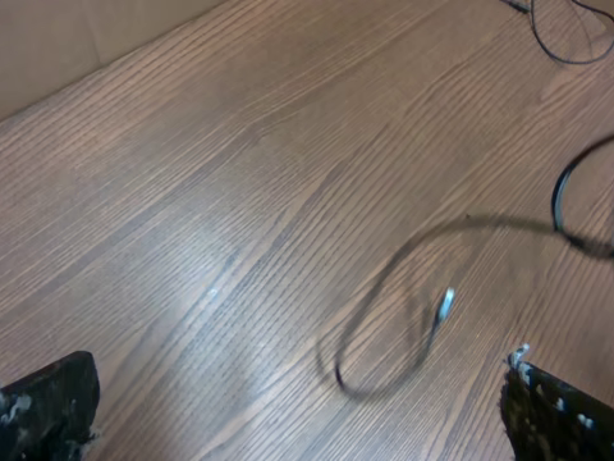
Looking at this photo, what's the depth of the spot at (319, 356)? approx. 17.1 in
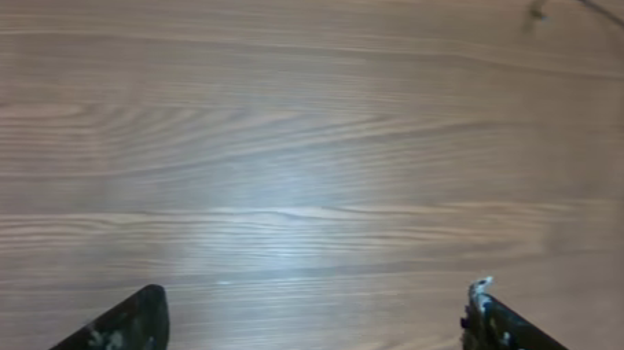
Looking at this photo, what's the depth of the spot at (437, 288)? approx. 22.3 in
